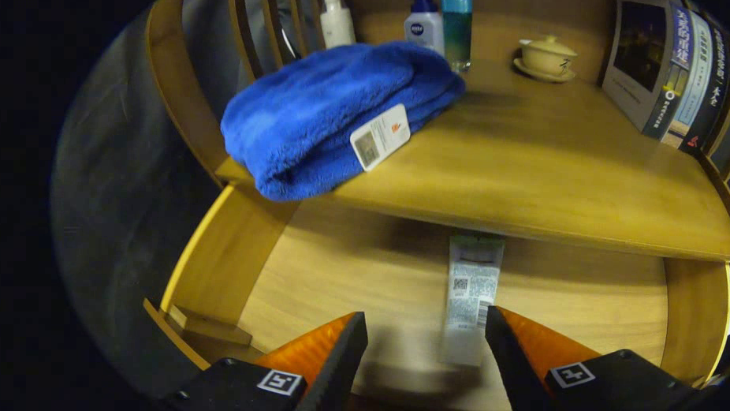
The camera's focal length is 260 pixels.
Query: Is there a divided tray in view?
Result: Nope.
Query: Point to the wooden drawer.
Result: (220, 259)
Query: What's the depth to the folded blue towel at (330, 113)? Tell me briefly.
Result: Somewhere near 6.3 inches.
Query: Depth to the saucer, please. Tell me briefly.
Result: 10.4 inches or so.
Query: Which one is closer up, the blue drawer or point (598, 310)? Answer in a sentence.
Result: I can't see the blue drawer here.
